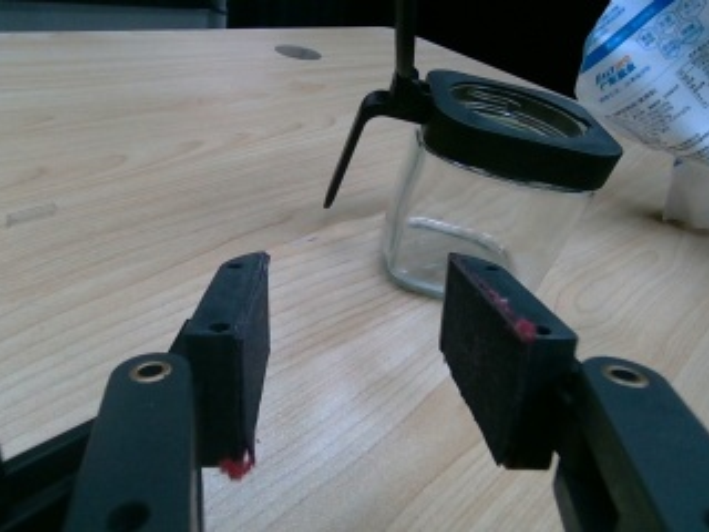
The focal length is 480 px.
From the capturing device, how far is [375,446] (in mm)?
159

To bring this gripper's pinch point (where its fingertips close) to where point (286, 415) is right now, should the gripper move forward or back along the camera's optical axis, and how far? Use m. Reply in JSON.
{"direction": "forward", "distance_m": 0.045}

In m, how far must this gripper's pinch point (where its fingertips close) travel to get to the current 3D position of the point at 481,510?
0.086

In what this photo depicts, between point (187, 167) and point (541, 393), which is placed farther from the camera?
point (187, 167)

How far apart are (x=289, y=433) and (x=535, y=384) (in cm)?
10.0

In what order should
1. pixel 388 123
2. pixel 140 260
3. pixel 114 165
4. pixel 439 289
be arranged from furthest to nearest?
pixel 388 123 → pixel 114 165 → pixel 439 289 → pixel 140 260

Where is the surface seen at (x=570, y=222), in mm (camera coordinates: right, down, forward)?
(85, -17, 199)

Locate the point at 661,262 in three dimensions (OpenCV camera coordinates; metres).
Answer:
(0.182, -0.002, 0.304)

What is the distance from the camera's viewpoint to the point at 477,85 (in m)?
0.224

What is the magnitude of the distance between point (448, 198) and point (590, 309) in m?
0.106

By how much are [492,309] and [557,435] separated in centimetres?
2.1

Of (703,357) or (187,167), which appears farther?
(187,167)

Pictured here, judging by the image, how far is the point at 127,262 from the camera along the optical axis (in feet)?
0.648

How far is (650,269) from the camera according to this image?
0.294 m

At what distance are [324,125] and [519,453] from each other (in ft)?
1.038

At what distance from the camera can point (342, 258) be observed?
0.236 m

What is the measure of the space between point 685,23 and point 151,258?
317 mm

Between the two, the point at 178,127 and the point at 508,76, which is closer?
the point at 178,127

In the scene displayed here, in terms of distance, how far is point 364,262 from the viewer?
237mm

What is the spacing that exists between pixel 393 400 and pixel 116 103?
0.907 feet

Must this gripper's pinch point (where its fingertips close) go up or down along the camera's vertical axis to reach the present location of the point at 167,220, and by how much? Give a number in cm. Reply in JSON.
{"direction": "up", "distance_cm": 3.0}

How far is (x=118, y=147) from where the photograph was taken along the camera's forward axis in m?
0.270

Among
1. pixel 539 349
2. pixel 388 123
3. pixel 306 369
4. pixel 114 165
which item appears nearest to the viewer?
pixel 539 349

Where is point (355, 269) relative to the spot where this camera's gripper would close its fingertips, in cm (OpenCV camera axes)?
(0.1, -0.6, 11.7)

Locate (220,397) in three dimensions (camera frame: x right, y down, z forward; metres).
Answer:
(-0.021, 0.021, 0.073)

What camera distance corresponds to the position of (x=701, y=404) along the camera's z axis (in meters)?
0.212

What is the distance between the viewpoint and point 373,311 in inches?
8.28
